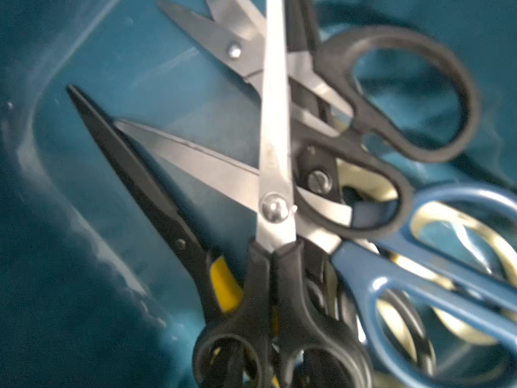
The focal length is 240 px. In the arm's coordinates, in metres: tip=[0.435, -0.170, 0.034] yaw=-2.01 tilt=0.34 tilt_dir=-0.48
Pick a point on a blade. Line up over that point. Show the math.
Blade: pixel (210, 35)
Going straight down, the gripper lands at: (270, 347)
Offset right in the picture ≈ -0.022 m
Offset up in the picture ≈ 0.112 m
Picture right, in the arm's axes = (cos(yaw), sin(yaw)) = (cos(-2.01), sin(-2.01)) = (-0.425, -0.905)
Picture up, in the arm's axes = (-sin(yaw), cos(yaw)) = (0.905, -0.425)
Move = offset right · picture right + offset up · picture up = -0.022 · (-0.425, -0.905) + 0.112 · (0.905, -0.425) = (0.111, -0.028) m
New position = tip + move = (0.435, -0.170) + (0.111, -0.028) = (0.546, -0.198) m
Length of the move = √(0.111² + (-0.028)²) = 0.114 m
Lined up before the move (within 0.02 m)? 0.114 ≥ 0.02, so no
